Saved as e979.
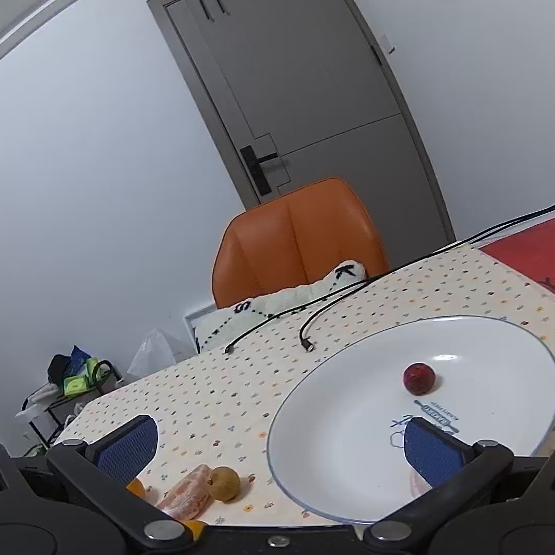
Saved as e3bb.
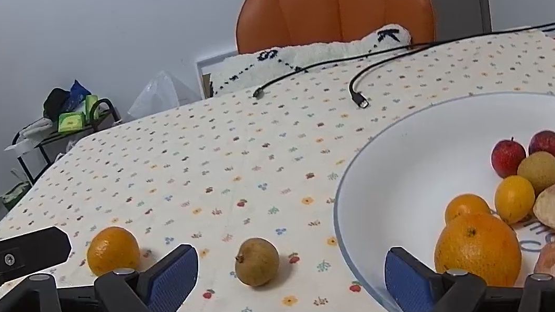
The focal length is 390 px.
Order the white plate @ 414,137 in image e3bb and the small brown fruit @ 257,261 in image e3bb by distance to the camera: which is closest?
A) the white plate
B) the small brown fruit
B
